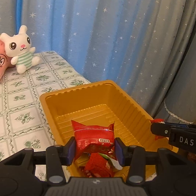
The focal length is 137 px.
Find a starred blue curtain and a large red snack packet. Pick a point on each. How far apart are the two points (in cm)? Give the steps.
Starred blue curtain: at (99, 33), depth ≈ 74.6 cm
Large red snack packet: at (95, 137), depth ≈ 13.8 cm
Difference in the image plane ≈ 47.7 cm
Depth difference = 74.6 - 13.8 = 60.8 cm
Straight-line distance = √(difference in the image plane² + depth difference²) = √(47.7² + 60.8²) = 77.3 cm
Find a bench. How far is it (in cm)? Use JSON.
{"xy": [8, 105], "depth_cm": 34.7}
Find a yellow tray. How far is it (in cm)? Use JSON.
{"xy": [85, 93], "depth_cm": 36.5}
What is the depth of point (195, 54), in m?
0.738
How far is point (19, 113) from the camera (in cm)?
33.5
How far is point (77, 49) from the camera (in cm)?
80.1
